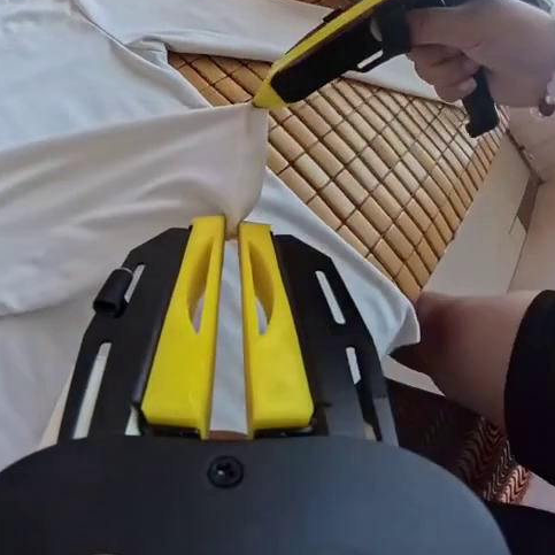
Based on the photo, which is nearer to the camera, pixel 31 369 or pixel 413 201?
pixel 31 369

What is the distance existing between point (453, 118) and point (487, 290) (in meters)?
0.962

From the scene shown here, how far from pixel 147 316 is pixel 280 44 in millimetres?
342

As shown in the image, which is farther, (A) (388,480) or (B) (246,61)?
(B) (246,61)

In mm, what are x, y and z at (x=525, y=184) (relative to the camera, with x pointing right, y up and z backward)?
(1258, 395, -1323)

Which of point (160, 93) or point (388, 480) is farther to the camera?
point (160, 93)

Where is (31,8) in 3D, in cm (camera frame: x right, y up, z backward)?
(-26.8, 28.7, -20.3)

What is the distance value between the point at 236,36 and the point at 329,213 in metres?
0.214

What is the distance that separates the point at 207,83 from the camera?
27.2cm

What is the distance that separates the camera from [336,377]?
0.074 meters

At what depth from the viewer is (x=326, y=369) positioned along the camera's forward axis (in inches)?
2.97

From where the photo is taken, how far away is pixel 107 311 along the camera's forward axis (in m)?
0.079

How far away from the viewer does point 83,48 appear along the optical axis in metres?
0.228

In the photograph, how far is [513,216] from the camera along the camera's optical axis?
1.237 metres

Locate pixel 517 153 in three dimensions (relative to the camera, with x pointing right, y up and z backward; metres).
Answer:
(1.263, 0.565, -1.344)

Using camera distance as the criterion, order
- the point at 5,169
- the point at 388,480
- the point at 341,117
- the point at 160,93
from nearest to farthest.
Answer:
the point at 388,480 < the point at 5,169 < the point at 160,93 < the point at 341,117

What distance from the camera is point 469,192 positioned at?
1.261ft

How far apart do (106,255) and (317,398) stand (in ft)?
0.722

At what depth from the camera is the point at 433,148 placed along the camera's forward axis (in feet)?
1.197

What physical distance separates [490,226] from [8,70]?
1488 mm

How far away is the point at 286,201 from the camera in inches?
11.03

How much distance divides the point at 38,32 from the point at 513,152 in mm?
1870

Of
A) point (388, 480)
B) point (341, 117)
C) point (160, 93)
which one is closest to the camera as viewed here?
point (388, 480)
